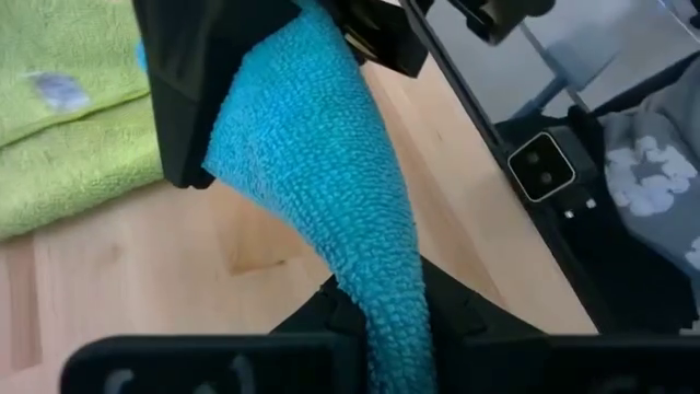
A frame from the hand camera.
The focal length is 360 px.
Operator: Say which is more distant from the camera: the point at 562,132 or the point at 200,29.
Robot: Comparing how far the point at 562,132 and the point at 200,29 are from the camera, the farther is the point at 562,132.
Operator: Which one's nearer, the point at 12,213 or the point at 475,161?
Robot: Of the point at 12,213 and the point at 475,161, the shallower in depth is the point at 12,213.
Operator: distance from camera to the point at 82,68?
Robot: Seen from the camera, the point at 82,68 lies at a depth of 0.222 metres.
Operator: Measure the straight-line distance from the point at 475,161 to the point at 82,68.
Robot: The distance from the point at 475,161 to the point at 82,68 is 0.290 metres.
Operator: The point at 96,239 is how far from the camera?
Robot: The depth of the point at 96,239 is 0.193 metres.
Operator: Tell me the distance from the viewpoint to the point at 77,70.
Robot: By my estimate, the point at 77,70 is 0.221 metres from the camera.
